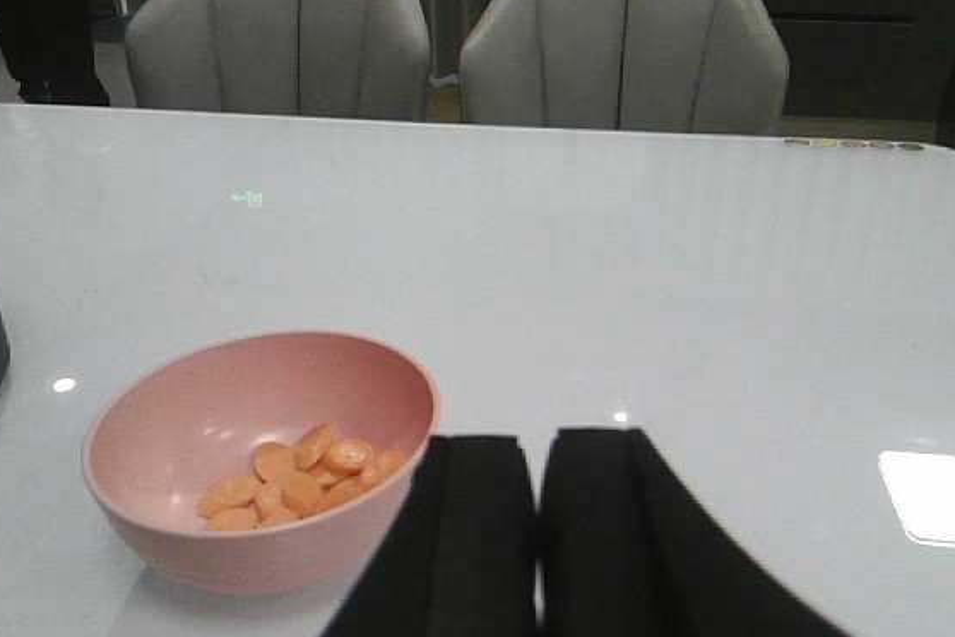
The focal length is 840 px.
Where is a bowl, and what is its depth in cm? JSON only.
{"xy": [185, 425], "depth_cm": 36.9}
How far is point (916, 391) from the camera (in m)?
0.461
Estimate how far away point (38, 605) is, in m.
0.322
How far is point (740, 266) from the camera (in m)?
0.598
